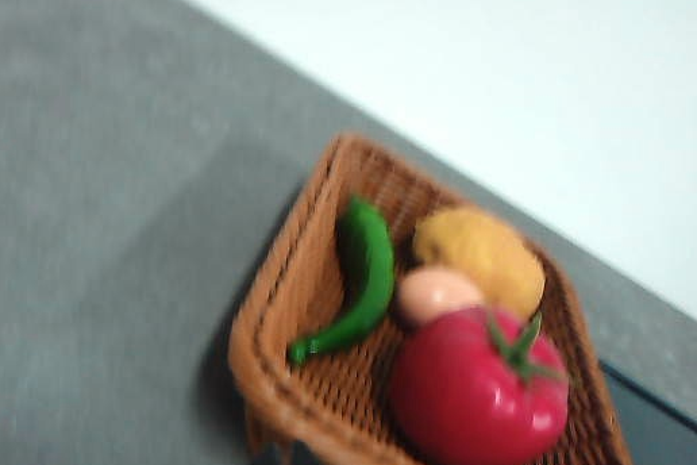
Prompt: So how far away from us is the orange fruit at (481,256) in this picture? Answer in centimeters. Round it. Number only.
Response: 39

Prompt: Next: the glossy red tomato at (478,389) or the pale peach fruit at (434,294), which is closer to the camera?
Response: glossy red tomato

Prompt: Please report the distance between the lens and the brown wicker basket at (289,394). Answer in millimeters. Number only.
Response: 211

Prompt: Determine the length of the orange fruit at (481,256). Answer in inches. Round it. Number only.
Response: 4

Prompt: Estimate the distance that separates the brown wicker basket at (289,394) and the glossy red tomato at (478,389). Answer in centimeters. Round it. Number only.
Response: 10

